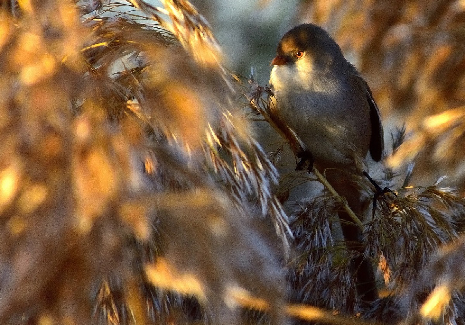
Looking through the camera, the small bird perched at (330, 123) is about 43.3 cm away.
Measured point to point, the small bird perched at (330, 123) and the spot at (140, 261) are 18.9 cm apart.
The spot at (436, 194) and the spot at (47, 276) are 16.8 cm apart.
